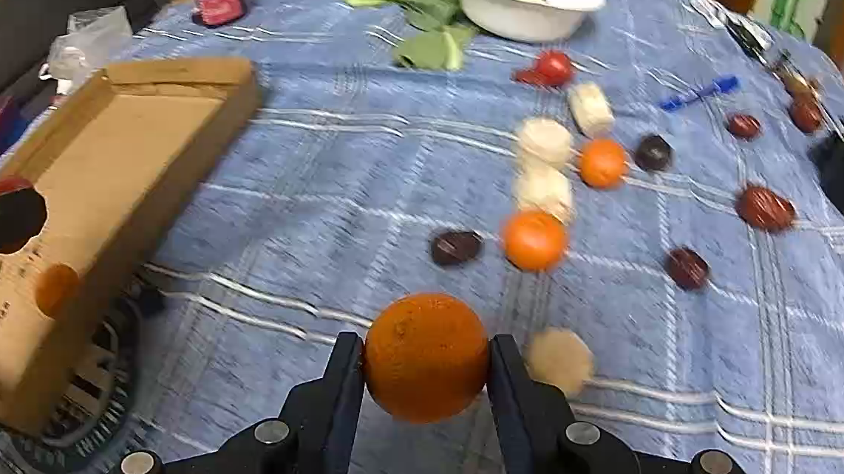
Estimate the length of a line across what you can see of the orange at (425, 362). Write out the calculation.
Actual size ≈ 3.4 cm
Edge pixels: (425, 293), (425, 422)
Size in pixels = 422 − 293 = 129 px
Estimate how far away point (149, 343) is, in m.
0.203
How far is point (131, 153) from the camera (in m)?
0.310
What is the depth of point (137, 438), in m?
0.171
